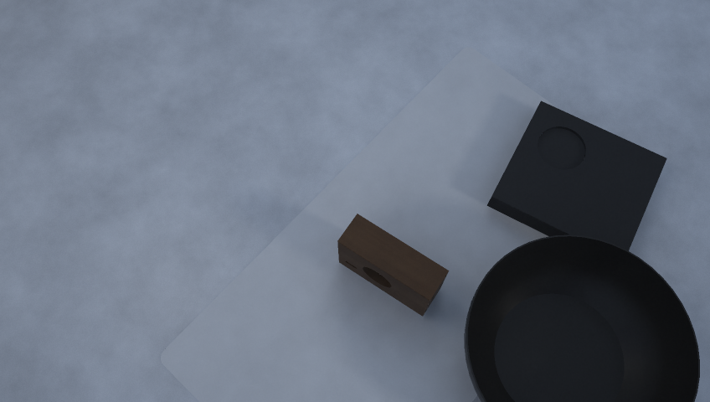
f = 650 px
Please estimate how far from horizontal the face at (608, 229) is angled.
0 degrees
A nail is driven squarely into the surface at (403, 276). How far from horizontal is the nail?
89 degrees
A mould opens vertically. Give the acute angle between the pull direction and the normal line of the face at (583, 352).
0 degrees
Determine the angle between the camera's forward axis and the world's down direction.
22 degrees
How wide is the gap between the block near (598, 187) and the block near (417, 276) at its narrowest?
0.095 m
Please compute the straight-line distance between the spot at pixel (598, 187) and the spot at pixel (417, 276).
0.204 m
